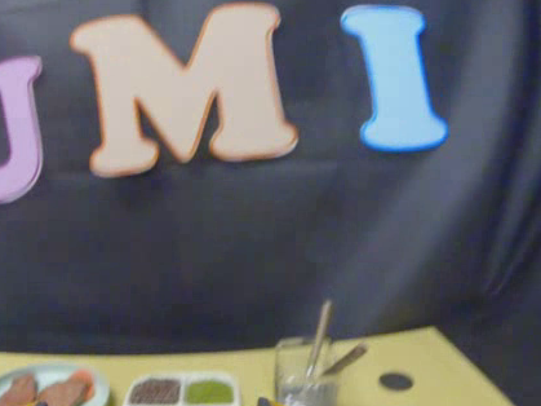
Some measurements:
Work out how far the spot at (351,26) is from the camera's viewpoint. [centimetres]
72.9 centimetres

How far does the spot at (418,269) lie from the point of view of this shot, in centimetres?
77.1 centimetres

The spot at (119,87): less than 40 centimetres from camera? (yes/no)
no

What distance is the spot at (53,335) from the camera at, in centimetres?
73.3 centimetres

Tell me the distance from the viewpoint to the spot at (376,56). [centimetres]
73.9 centimetres

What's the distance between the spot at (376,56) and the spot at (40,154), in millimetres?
656 millimetres

